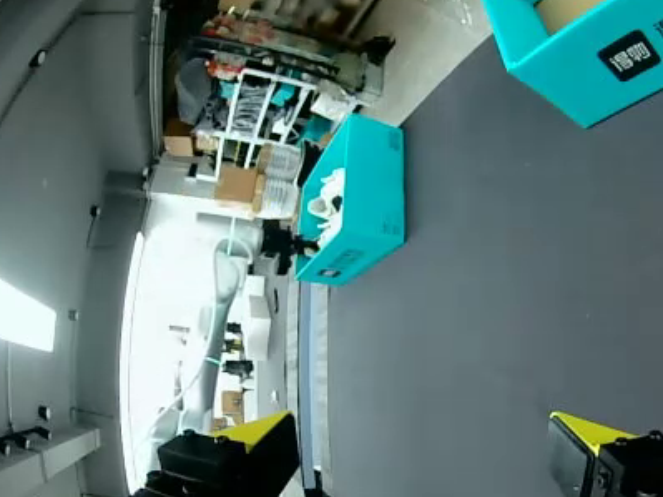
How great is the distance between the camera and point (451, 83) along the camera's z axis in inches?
24.95

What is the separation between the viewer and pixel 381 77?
10.816ft

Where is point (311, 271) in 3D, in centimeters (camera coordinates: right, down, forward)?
(-5.1, 5.8, 89.0)

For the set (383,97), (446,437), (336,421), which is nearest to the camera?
(446,437)

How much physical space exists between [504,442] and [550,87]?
1.420 feet

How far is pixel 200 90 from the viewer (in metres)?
3.190

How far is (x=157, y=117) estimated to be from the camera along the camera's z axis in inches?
169.22

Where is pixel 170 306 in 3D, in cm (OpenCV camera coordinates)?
(-229.6, 71.6, 448.2)

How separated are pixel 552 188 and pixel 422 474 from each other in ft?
1.680

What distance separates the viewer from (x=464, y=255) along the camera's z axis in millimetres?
510

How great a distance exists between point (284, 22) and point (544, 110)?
12.375 ft

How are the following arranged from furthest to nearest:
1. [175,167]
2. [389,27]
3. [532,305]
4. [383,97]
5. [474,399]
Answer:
[175,167] > [389,27] > [383,97] > [474,399] > [532,305]

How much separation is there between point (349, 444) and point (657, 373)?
776 millimetres

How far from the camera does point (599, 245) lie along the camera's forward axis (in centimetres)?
28.8

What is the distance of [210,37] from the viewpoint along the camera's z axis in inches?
109.09

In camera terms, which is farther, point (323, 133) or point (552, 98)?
point (323, 133)

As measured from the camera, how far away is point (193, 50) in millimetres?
2838

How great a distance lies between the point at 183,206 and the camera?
4.949 meters

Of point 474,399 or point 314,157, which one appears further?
point 314,157

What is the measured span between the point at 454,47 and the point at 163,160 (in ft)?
14.828

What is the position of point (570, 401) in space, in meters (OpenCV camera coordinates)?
(0.249, 0.163, 0.281)

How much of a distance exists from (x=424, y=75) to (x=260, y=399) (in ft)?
9.065

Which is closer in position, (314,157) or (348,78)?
(314,157)
